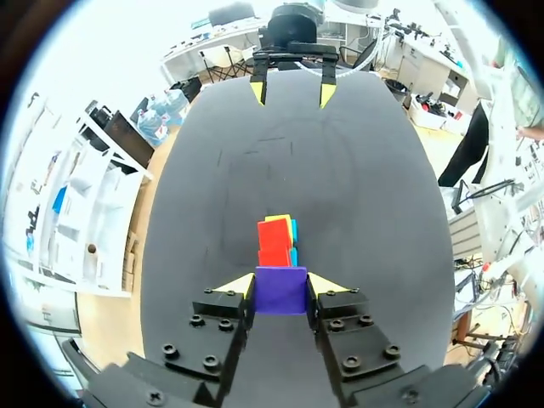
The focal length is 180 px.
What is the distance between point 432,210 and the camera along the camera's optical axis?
0.272m

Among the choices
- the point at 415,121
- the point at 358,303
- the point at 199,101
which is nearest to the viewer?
the point at 358,303

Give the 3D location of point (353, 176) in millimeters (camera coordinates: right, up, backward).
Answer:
(142, 61, -325)

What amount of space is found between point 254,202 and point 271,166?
0.085m

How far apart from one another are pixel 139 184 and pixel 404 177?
1.862m

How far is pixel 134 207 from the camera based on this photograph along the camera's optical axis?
53.50 inches

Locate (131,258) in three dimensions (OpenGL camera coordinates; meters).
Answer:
(-1.279, -0.437, -1.095)

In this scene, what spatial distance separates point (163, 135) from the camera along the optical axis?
1.610 meters

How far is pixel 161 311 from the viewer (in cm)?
26.9

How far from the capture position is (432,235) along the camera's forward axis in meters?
0.255

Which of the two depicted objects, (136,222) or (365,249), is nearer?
(365,249)

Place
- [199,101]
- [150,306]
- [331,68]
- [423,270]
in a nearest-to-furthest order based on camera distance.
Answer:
[331,68] < [423,270] < [150,306] < [199,101]

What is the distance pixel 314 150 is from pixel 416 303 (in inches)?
14.46

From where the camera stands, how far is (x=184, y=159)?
407mm

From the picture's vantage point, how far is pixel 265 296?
9.8cm

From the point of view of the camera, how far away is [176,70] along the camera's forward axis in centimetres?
183.1

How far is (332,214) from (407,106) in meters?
1.968

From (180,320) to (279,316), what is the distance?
200mm

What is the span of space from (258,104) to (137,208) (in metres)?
1.644

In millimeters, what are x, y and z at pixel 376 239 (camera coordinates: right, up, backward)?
(166, -54, -275)

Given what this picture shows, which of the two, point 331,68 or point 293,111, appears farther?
point 293,111

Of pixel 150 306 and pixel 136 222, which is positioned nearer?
pixel 150 306

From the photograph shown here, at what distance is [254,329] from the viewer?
247mm
